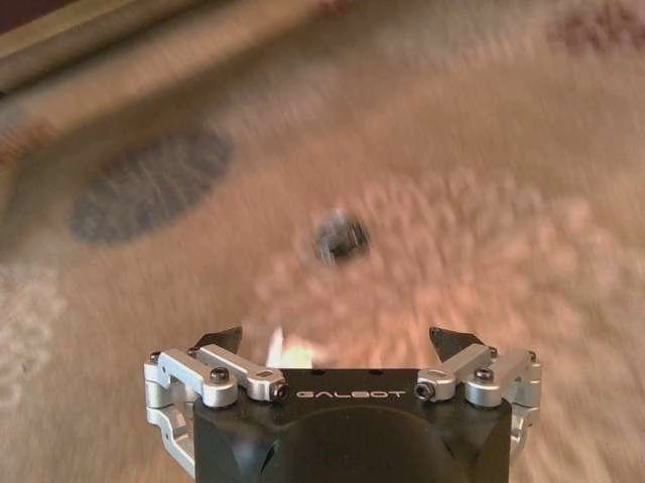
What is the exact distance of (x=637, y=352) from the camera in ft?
1.08

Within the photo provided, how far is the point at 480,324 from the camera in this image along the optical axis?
384 mm

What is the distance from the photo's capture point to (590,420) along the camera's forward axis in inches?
12.22

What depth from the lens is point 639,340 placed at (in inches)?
13.21
